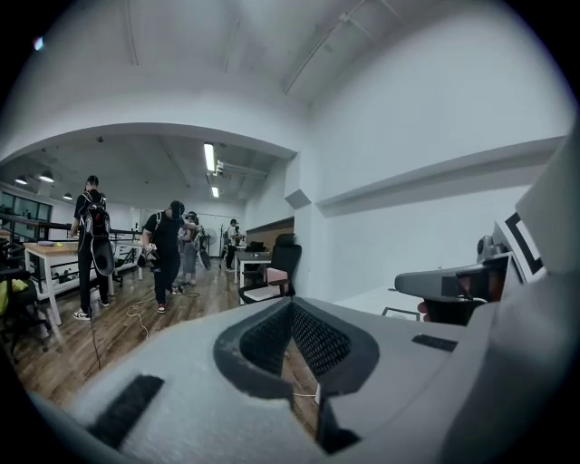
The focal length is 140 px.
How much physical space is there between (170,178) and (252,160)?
3.608m

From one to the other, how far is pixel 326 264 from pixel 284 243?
59.8 centimetres

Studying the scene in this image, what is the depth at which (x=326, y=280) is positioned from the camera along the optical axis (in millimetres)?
1414

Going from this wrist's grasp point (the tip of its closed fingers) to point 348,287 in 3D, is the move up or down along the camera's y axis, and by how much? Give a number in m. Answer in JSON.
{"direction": "down", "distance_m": 0.468}

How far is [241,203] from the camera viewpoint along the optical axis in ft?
18.352

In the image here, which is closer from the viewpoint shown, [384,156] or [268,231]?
[384,156]

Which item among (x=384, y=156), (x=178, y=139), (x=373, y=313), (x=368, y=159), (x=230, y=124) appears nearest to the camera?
(x=373, y=313)

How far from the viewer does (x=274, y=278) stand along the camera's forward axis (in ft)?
5.188

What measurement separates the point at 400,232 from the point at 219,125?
6.265 ft

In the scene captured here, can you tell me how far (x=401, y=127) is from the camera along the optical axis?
629 mm

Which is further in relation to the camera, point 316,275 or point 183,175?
point 183,175

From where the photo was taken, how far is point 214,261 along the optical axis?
5130 mm

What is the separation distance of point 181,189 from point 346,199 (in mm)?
5999

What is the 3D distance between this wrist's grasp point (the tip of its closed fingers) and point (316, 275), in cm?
141.0

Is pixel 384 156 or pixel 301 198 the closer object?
pixel 384 156

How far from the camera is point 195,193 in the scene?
187.07 inches

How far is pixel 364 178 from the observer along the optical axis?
92.2 centimetres

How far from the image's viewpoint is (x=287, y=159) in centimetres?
174.2

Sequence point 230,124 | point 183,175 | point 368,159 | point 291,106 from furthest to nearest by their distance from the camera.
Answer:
point 183,175
point 291,106
point 230,124
point 368,159

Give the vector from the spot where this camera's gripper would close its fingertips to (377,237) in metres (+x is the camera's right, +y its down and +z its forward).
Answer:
(0.676, 0.000, 0.850)

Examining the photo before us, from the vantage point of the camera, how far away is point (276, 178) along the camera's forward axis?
2889mm

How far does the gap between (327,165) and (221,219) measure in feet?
16.253

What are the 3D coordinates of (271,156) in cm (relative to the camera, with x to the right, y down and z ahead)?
(-46.2, -188.7, 317.6)

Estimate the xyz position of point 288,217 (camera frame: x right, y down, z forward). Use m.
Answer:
(-0.018, -0.224, 2.165)

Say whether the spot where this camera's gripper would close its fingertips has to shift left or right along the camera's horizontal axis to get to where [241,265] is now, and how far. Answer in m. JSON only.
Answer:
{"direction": "left", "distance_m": 0.728}

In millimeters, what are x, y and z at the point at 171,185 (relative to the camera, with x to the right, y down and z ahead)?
(-4634, -1800, 4233)

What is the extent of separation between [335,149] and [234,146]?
8.699 feet
